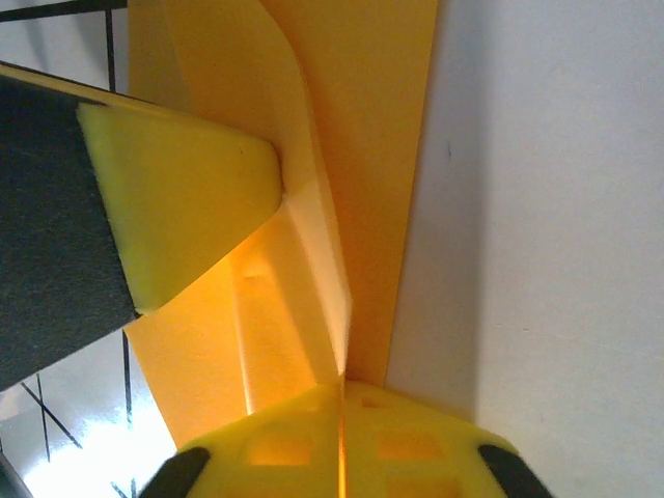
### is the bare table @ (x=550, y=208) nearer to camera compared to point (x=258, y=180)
yep

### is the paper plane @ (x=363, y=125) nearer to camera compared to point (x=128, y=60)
yep

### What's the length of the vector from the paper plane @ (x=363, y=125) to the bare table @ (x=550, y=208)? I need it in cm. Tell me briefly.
Between the paper plane @ (x=363, y=125) and the bare table @ (x=550, y=208), the distance is 3.6 cm.

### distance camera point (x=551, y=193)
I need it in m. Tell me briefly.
Relative to the camera, point (x=551, y=193) sits at a depth of 0.062 m.

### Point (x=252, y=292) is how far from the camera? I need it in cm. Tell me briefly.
In this image, the depth of point (x=252, y=292) is roughly 10.3 cm.

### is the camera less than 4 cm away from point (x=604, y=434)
nope

